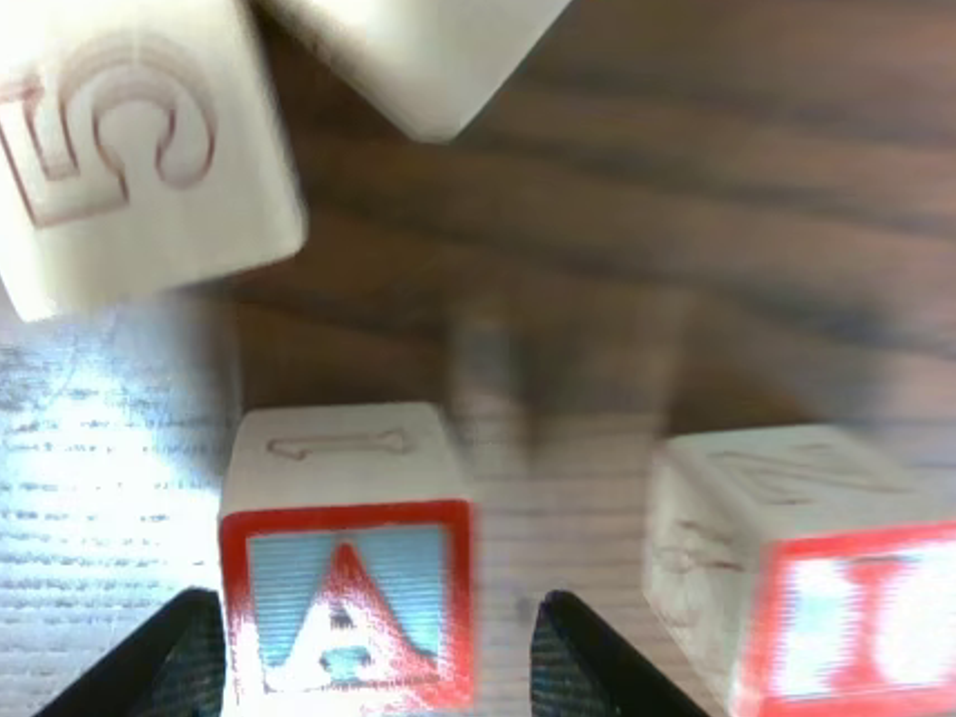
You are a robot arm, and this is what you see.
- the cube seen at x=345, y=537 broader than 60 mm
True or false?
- false
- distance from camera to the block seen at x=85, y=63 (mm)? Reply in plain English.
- The distance between the lens and the block seen at x=85, y=63 is 64 mm.
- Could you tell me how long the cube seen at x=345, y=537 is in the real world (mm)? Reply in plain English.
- At its longest, the cube seen at x=345, y=537 measures roughly 40 mm.
